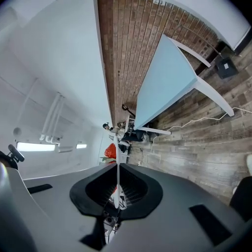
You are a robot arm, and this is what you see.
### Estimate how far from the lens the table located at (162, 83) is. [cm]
The camera is 53 cm from the table located at (162, 83).

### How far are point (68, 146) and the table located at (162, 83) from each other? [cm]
Approximately 314 cm.

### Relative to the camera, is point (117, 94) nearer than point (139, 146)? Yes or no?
Yes.

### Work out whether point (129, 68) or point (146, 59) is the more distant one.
I think point (129, 68).

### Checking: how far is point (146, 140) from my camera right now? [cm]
Maybe 247 cm.

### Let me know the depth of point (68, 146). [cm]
That's 222 cm.

